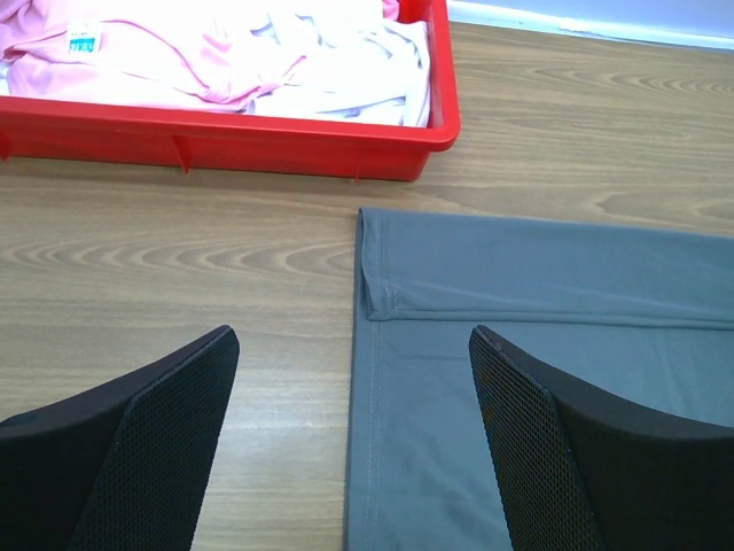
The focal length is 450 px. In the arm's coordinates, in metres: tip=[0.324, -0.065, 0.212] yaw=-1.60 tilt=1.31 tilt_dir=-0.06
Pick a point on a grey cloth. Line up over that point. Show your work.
Grey cloth: pixel (625, 309)
Spot straight below the gripper: (327, 420)
Error right in the picture: about 0.254 m
Error up in the picture: about 0.094 m
Picture right, in the arm's axes = (cos(yaw), sin(yaw)) = (cos(-1.60), sin(-1.60)) = (-0.029, -1.000)
Picture up, in the arm's axes = (-sin(yaw), cos(yaw)) = (1.000, -0.029)
Move = error right * picture right + error up * picture up = 0.254 * (-0.029, -1.000) + 0.094 * (1.000, -0.029) = (0.087, -0.257) m
Target = tip + move = (0.324, -0.065) + (0.087, -0.257) = (0.411, -0.322) m
Distance to move = sqrt(0.087^2 + (-0.257)^2) = 0.271 m
Lined up before moving (within 0.02 m)? 0.271 >= 0.02, so no
